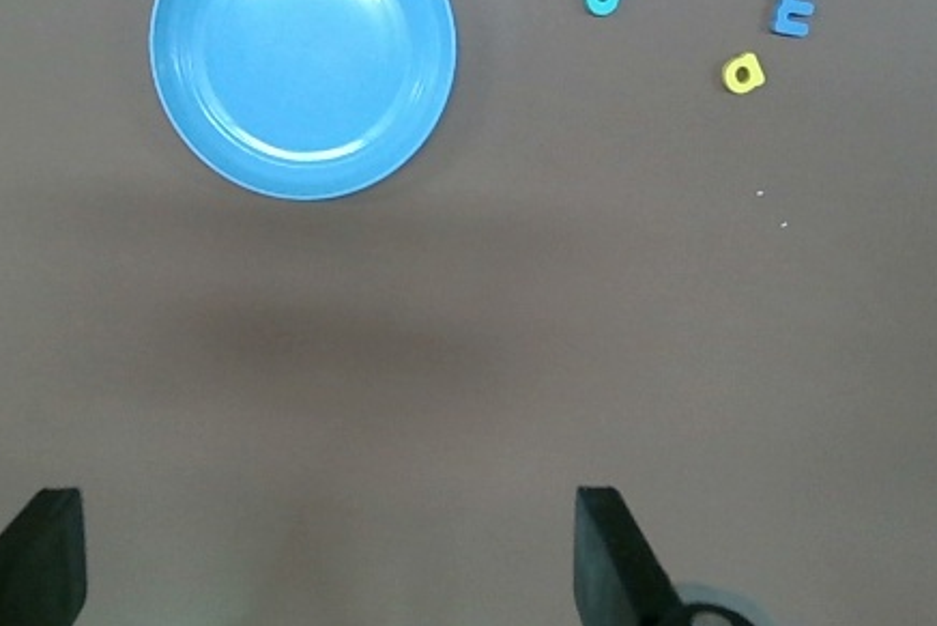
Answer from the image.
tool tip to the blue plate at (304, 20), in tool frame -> left 2 inches, up 6 inches, forward 16 inches
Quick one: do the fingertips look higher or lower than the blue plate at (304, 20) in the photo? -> lower
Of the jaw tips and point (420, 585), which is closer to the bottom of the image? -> point (420, 585)
